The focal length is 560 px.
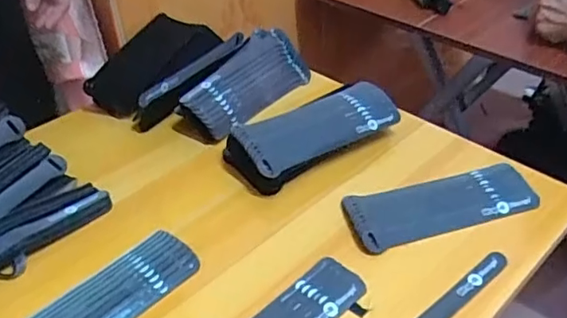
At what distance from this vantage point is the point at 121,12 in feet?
2.755

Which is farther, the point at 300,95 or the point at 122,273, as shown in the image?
the point at 300,95

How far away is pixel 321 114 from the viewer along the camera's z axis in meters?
0.676

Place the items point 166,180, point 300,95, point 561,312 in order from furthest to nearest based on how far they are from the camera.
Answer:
point 561,312 → point 300,95 → point 166,180

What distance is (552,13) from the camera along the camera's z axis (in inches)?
30.08

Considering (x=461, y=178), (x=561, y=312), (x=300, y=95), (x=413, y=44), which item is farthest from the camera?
(x=561, y=312)

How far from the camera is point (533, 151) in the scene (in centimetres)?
96.5

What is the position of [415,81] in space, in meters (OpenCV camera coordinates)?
(0.262, -0.154, 1.095)

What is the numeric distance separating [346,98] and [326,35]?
1.509 ft

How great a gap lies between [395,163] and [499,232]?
6.02 inches

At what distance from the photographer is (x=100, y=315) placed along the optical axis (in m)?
0.508

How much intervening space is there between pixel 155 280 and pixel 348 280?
0.582 ft

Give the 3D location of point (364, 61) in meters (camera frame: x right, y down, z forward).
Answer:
(0.162, -0.195, 1.109)

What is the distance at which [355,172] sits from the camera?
0.656 metres

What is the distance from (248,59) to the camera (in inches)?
30.30

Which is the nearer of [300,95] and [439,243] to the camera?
[439,243]

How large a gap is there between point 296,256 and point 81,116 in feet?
1.329

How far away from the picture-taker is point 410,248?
0.554 m

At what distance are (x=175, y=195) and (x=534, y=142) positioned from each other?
2.173 feet

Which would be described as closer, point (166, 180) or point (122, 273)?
point (122, 273)

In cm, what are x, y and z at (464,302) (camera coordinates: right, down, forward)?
(16.2, 12.8, 50.2)

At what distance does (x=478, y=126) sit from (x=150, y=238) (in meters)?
1.452

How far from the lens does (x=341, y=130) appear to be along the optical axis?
66.0 centimetres
